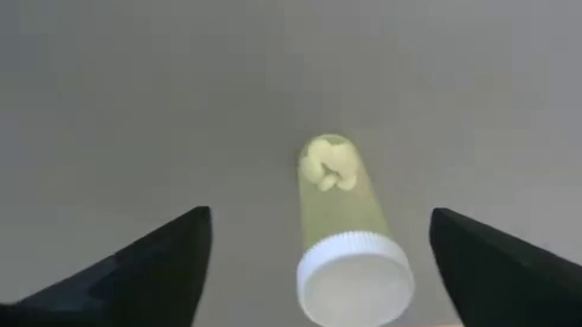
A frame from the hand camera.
- farther of the point at column 456, row 297 and the point at column 215, row 269: the point at column 215, row 269
- the point at column 85, row 30 range from camera: 5.9 inches
- the point at column 531, row 0 depth (from camera): 5.8 inches
